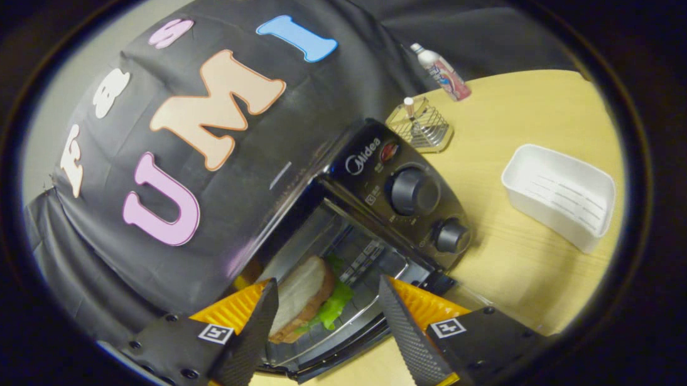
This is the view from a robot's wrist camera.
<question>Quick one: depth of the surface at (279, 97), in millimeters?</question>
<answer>It's roughly 556 millimeters from the lens.</answer>
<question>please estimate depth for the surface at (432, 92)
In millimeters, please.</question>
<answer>I'd estimate 544 millimeters.</answer>
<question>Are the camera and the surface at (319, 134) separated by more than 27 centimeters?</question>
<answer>yes</answer>
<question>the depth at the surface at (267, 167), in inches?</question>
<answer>Its depth is about 23.3 inches.</answer>
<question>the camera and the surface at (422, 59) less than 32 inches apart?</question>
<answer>yes</answer>
